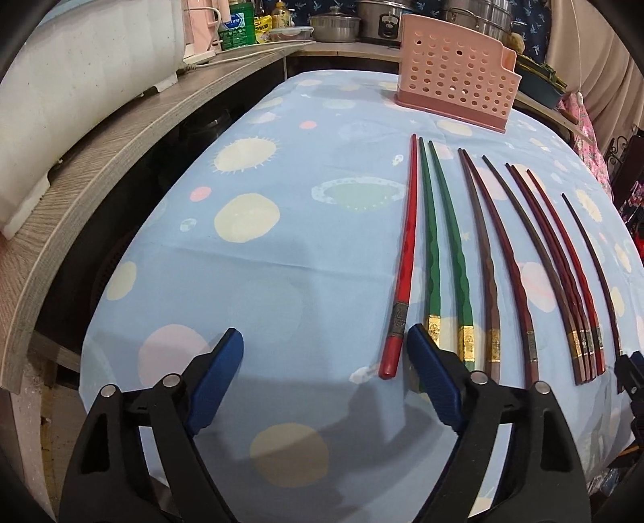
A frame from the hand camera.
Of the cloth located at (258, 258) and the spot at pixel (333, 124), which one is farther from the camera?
The spot at pixel (333, 124), it's more distant.
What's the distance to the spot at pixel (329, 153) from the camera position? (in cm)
It's roughly 20.9 cm from the lens.
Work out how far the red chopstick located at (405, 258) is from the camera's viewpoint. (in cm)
14.1 cm or so.
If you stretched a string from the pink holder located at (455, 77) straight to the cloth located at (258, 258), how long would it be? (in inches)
Roughly 13.3 in.
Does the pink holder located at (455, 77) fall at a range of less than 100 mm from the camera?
no
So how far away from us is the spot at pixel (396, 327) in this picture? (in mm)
Close to 117 mm.
